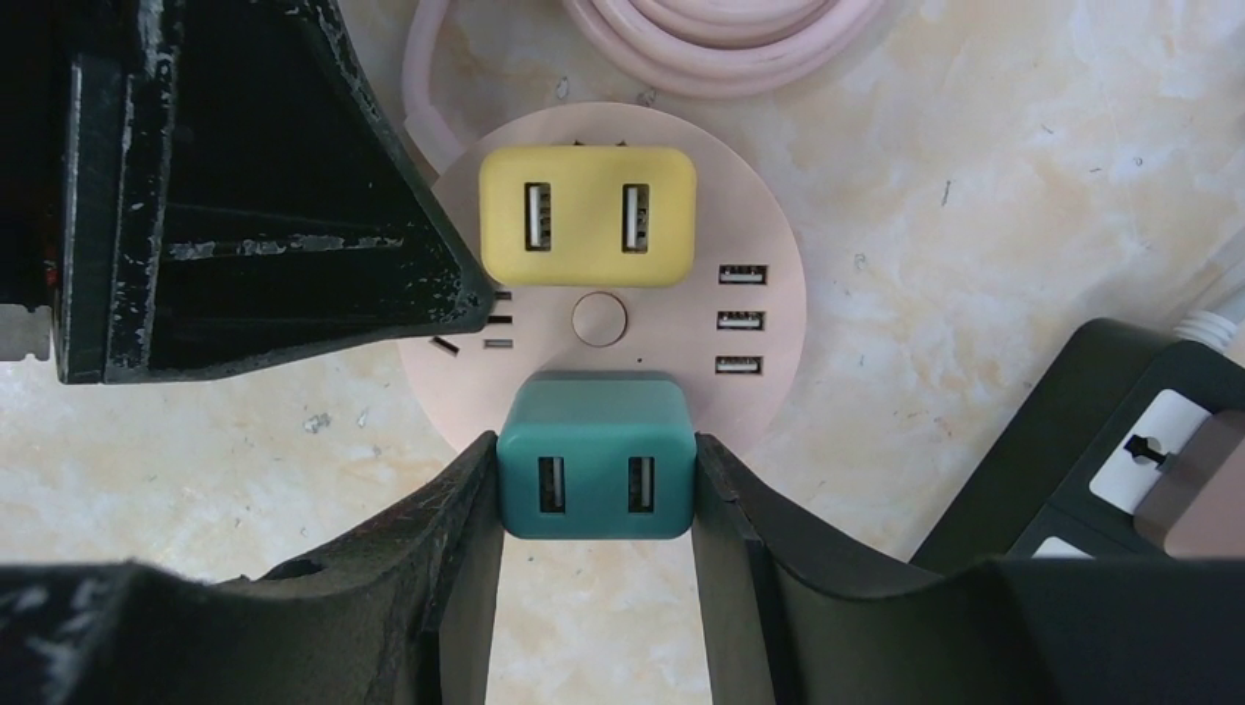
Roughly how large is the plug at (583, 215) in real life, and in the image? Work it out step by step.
Actual size ≈ 3.9 cm
Edge pixels: (480, 215), (695, 215)
Size in the image = 695 - 480 = 215 px
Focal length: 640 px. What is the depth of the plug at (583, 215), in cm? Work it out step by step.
Distance = focal length · actual size / size in the image = 640 · 3.9 / 215 = 11.6 cm
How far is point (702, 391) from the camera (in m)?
0.173
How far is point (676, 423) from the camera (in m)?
0.127
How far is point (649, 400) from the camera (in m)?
0.137
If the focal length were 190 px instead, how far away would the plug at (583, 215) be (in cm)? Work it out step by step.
Distance = focal length · actual size / size in the image = 190 · 3.9 / 215 = 3.4 cm
